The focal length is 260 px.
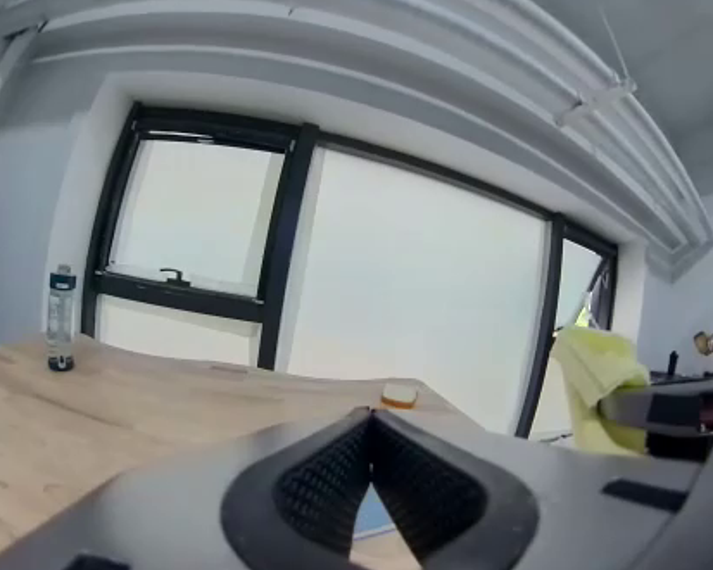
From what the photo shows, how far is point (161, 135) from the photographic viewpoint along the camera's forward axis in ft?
3.361

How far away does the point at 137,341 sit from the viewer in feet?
3.409

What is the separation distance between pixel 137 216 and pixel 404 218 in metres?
1.365

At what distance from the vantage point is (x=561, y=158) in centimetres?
118.9

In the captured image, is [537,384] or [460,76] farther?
[537,384]

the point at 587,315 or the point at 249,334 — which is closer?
the point at 249,334

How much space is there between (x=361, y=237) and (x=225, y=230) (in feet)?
2.171

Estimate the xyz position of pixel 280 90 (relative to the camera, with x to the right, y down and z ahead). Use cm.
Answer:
(-31.3, -78.4, 89.1)

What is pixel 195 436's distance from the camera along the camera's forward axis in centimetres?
41.2

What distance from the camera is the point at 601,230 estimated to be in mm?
1566

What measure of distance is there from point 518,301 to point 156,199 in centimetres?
213.9

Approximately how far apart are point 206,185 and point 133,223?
0.417 meters

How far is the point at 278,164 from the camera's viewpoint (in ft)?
3.879

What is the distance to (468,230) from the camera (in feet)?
4.685

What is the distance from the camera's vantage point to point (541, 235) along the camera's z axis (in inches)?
61.51

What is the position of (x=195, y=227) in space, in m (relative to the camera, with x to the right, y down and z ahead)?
(-0.763, -0.272, 1.119)

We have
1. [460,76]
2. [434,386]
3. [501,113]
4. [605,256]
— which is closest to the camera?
[460,76]

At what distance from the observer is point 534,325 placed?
154.4 centimetres

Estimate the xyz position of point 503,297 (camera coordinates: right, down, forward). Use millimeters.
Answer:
(911, 83, 1485)

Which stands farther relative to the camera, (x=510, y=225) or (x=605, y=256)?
(x=605, y=256)

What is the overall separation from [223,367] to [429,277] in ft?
3.472

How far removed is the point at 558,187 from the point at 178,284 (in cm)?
203.7

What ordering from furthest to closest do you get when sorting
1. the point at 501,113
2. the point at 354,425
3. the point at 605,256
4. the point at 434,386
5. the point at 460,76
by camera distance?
the point at 605,256 > the point at 434,386 > the point at 501,113 > the point at 460,76 > the point at 354,425
